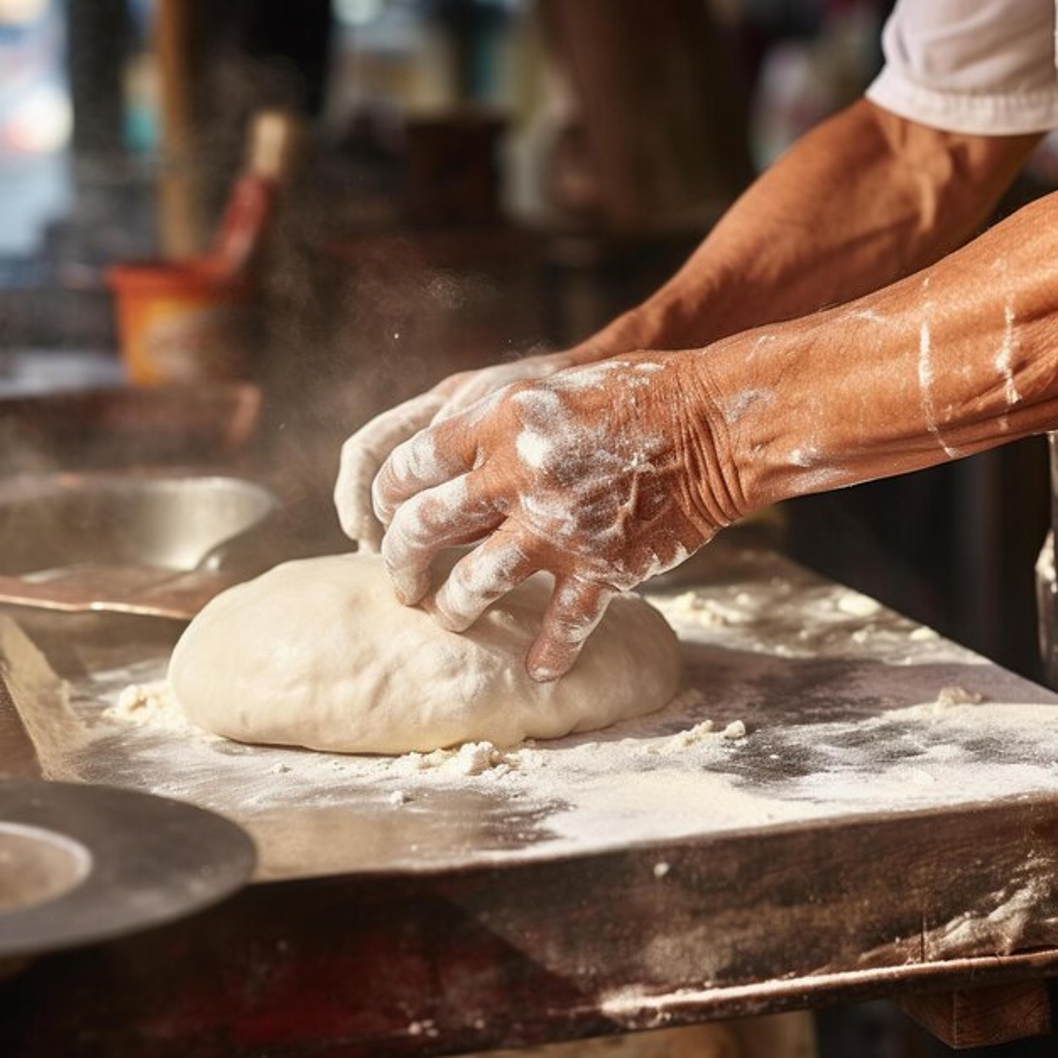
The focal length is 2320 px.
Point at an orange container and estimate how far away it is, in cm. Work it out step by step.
Location: (181, 323)
Edges: (110, 288), (247, 349)
Size in pixels = √((247 - 110)² + (349 - 288)²) = 150 px
Actual size ≈ 13.8 cm
Depth = focal length · actual size / size in pixels = 2320 · 13.8 / 150 = 213.4 cm
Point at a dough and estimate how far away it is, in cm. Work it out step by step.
Location: (403, 666)
Edges: (174, 656), (676, 676)
Size in pixels = √((676 - 174)² + (676 - 656)²) = 502 px
Actual size ≈ 26.1 cm
Depth = focal length · actual size / size in pixels = 2320 · 26.1 / 502 = 120.6 cm
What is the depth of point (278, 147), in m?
2.31
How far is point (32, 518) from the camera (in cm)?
150.6
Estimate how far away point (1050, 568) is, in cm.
137.7
